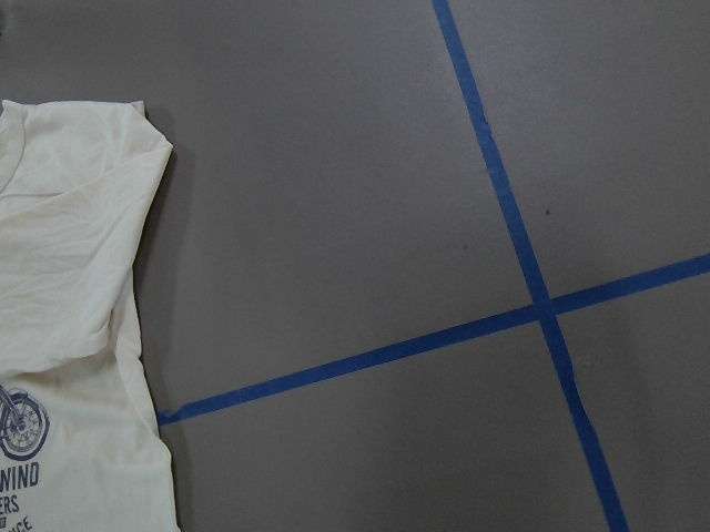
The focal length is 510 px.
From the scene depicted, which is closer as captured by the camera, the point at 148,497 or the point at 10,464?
the point at 148,497

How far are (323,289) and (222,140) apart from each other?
0.144m

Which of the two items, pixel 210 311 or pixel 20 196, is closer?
pixel 210 311

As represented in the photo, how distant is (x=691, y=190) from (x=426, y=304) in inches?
6.69

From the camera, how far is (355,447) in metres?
0.328

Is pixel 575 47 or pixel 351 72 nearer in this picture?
pixel 575 47

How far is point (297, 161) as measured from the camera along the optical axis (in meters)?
0.372

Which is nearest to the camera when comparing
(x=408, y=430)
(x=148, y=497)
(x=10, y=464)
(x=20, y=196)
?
(x=408, y=430)

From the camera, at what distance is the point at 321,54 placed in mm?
382

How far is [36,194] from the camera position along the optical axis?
0.431 meters

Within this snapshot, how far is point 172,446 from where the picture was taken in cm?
36.0

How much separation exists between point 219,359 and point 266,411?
0.168 ft

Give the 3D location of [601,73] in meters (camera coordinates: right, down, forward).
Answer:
(0.156, -0.122, 0.326)

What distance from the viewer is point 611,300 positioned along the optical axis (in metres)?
0.303

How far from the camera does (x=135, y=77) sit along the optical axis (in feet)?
1.393

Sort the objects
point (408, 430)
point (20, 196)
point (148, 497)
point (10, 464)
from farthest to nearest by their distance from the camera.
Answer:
point (20, 196)
point (10, 464)
point (148, 497)
point (408, 430)

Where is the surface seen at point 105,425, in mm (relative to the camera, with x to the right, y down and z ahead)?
(-179, 115, 366)

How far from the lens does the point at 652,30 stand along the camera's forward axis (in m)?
0.322

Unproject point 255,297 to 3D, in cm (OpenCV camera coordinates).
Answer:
(-7.1, 2.4, 36.3)

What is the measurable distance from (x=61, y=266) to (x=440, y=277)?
0.976 ft

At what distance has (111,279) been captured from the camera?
1.212 feet

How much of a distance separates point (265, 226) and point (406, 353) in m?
0.135

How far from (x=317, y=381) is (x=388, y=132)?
0.178 m
